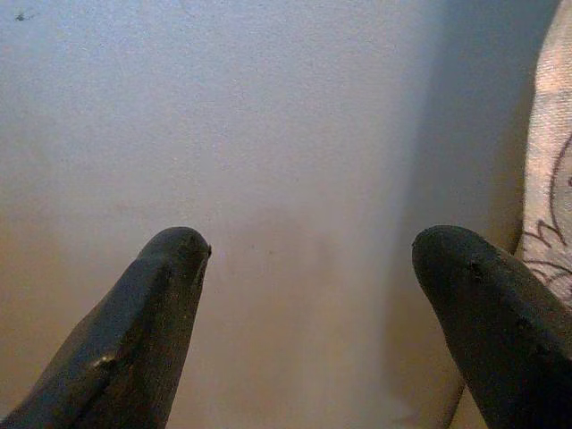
Q: Need the closer of the point at (x=239, y=384) and the point at (x=95, y=14) to the camera.
A: the point at (x=95, y=14)
Q: Tell me if the point at (x=299, y=189) is nearer to the camera than 30 inches.
A: yes
Q: Given 22 inches, is the point at (x=314, y=65) nearer the camera than that?
A: yes
Q: Which has the lower depth value, the point at (x=86, y=200) or the point at (x=288, y=71)?
A: the point at (x=288, y=71)
Q: Could you work out the distance between the point at (x=188, y=37) and the point at (x=288, y=71)?
A: 3.0 inches
